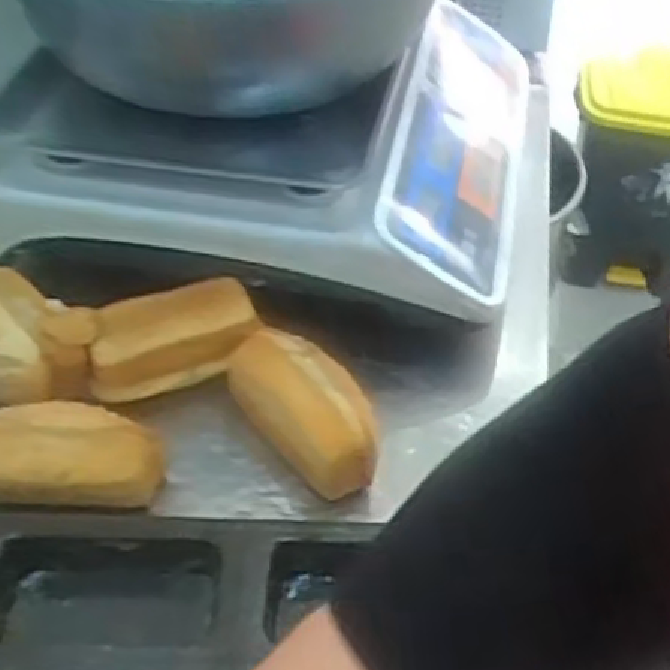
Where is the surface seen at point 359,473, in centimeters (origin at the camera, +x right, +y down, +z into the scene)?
(1.4, 7.6, 56.5)

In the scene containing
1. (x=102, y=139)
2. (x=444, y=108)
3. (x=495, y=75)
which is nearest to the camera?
(x=102, y=139)

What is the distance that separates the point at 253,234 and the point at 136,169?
7.9cm

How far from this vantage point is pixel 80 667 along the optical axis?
1.540 feet

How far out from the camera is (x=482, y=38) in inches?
33.24

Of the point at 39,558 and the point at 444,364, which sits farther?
the point at 444,364

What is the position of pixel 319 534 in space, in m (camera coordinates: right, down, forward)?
(-0.008, 0.099, 0.516)

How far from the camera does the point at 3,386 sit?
0.60 m

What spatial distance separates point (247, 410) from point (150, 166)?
0.16m

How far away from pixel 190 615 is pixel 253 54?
0.31 meters

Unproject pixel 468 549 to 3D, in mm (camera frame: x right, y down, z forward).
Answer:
(43, 69, 330)

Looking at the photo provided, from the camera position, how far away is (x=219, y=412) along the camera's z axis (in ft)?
2.03

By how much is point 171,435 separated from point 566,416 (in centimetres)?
32.7

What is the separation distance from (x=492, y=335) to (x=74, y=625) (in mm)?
293

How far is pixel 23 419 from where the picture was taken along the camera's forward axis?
1.784 feet

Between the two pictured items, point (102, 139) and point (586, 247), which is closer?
point (102, 139)

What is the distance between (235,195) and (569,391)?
1.111ft

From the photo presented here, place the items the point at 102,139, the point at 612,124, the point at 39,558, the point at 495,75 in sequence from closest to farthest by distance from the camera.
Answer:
the point at 39,558
the point at 102,139
the point at 495,75
the point at 612,124

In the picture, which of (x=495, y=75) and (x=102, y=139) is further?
(x=495, y=75)

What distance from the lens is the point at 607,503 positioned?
0.33m

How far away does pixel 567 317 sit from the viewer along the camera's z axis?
6.822 feet

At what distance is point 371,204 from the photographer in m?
0.62

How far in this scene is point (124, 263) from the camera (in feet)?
2.20
